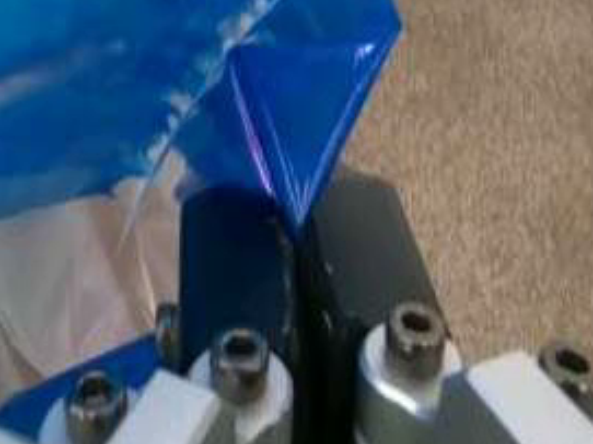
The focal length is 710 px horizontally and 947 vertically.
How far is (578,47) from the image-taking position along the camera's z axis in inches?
19.82

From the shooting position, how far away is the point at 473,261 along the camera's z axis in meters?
0.43

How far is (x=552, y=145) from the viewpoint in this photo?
467 millimetres

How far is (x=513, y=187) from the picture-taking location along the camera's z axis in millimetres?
450

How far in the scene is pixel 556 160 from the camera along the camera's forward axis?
462 millimetres

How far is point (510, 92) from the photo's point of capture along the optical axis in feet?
1.58

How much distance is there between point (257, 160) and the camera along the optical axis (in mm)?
116

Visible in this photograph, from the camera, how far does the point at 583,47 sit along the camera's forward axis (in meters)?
0.50

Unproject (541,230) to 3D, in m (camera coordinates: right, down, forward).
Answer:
(0.141, 0.003, 0.439)

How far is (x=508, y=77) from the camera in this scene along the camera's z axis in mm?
488
